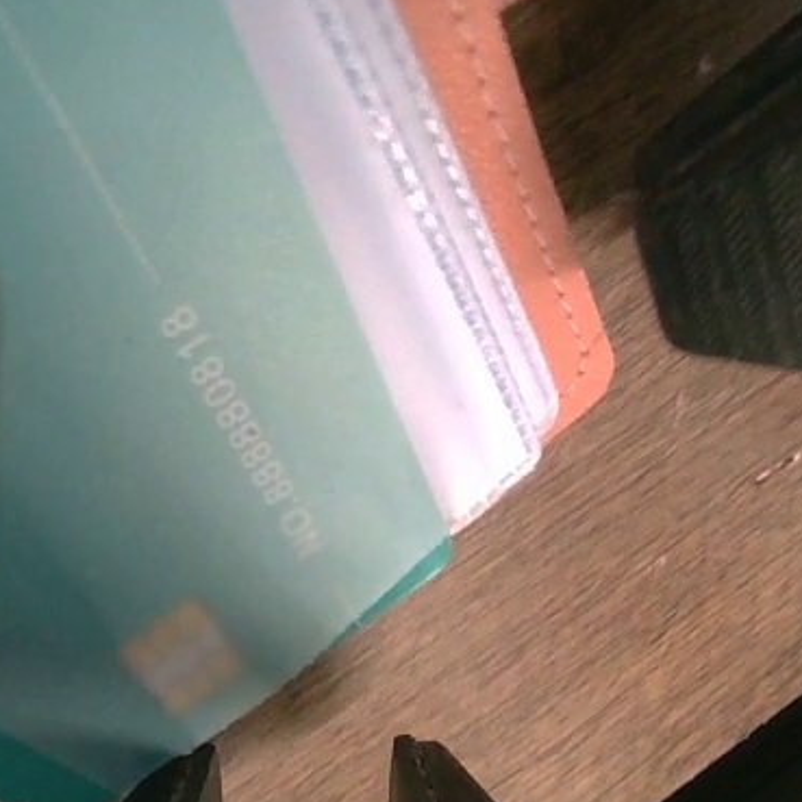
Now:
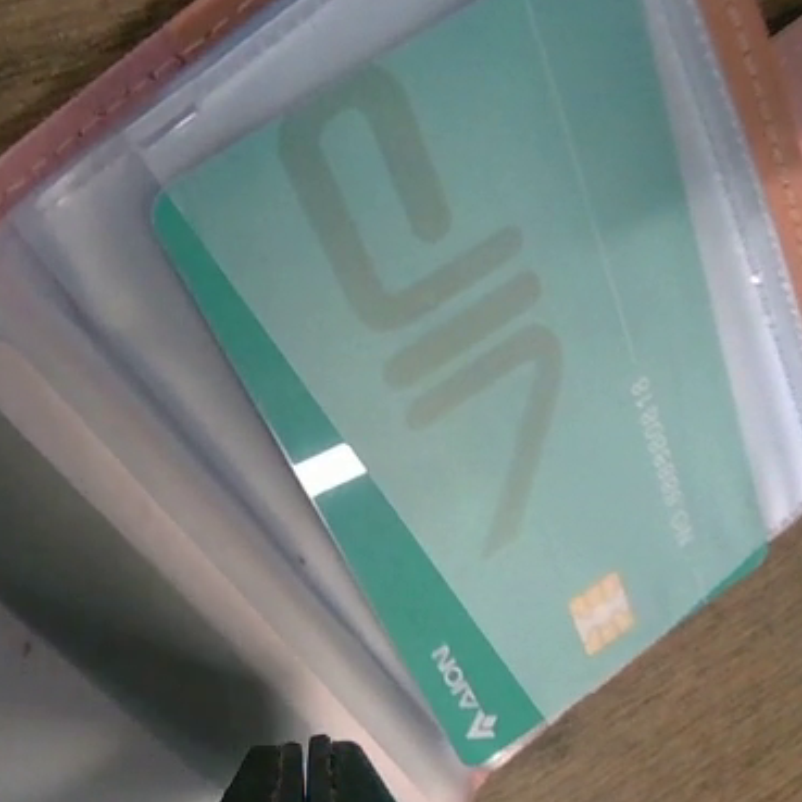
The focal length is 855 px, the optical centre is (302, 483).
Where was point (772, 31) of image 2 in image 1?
out of view
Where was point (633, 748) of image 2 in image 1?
[339, 733]
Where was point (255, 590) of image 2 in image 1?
out of view
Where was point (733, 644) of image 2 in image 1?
[467, 586]
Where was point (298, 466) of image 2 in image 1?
out of view
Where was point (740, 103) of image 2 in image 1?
out of view
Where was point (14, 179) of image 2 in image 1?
out of view
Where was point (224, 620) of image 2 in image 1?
out of view
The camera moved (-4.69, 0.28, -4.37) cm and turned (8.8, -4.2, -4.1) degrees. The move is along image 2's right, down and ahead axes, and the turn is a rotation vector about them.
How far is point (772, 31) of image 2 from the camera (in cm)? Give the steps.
Match in image 1: out of view, so can't triangulate
Estimated depth ≈ 10.3 cm
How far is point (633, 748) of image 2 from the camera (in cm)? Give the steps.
Match in image 1: (339, 733)
Lens distortion: small
Without the rotation = (339, 733) rotated by (-8.8, 4.2, 4.1) degrees = (382, 890)
Shift in x = 382 - 633 = -251 px
Pixels from centre = 382 - 302 = 80 px
Depth = (focal length · move right - pixels from centre · move ahead) / shift = (855 · (-4.69) - 80 · (-4.37)) / (-251) = (-4009.95 - (-349.6)) / (-251) = -3660.35 / (-251) = 14.6 cm
